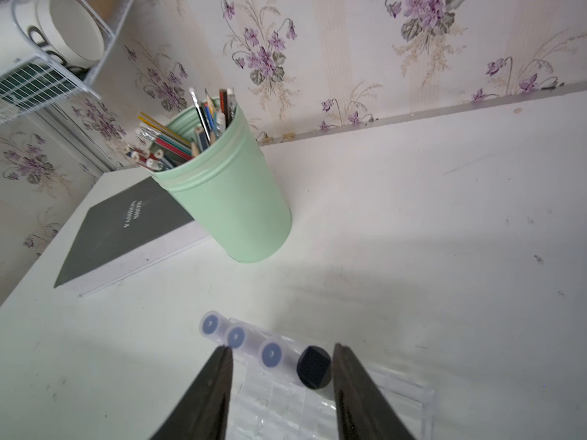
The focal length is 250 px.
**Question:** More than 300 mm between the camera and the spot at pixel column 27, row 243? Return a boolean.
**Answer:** True

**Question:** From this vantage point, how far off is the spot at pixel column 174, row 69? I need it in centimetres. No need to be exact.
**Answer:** About 44 cm

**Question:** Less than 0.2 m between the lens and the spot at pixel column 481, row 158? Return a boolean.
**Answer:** False

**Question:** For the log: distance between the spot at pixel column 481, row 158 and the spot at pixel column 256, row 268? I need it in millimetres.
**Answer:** About 298 mm

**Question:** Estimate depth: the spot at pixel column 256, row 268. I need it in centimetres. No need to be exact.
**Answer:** About 31 cm

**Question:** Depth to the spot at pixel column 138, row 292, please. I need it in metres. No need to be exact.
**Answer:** About 0.35 m

